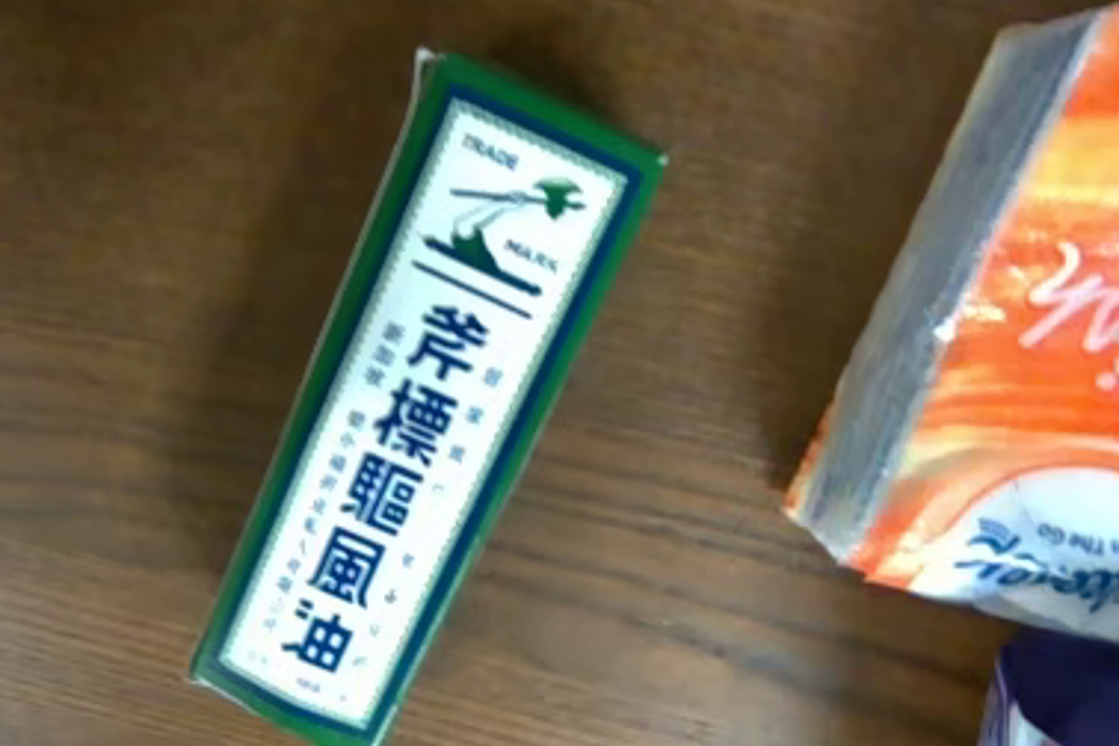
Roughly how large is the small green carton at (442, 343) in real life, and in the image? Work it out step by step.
Actual span ≈ 9.3 cm
Endpoints: (280, 723), (547, 100)
Apparent span = √((547 − 280)² + (723 − 100)²) = 678 px
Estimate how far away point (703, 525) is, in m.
0.16
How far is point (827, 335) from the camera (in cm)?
14.7
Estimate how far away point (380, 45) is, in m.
0.14
